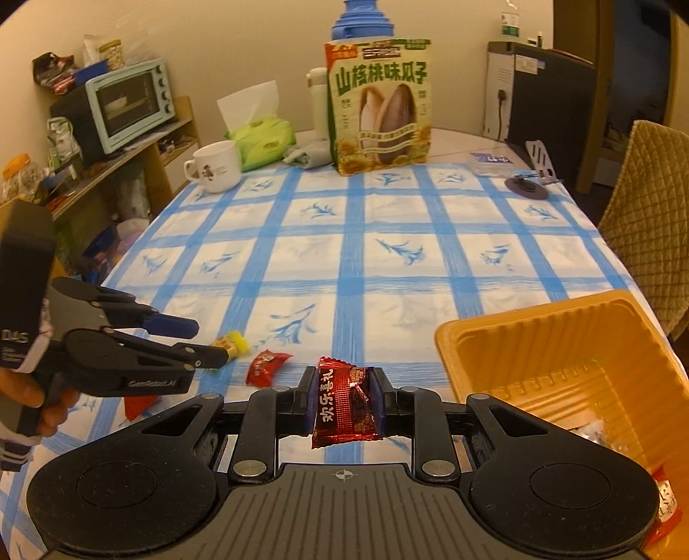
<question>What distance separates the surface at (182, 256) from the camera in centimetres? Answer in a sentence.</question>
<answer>I'd say 41.6 centimetres.</answer>
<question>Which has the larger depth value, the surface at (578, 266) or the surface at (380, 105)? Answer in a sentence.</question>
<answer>The more distant is the surface at (380, 105).</answer>
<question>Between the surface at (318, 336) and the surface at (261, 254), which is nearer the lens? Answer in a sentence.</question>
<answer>The surface at (318, 336) is in front.</answer>
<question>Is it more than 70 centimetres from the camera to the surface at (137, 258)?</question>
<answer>no</answer>
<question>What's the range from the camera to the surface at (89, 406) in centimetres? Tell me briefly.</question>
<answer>Estimated at 24.4 centimetres.</answer>
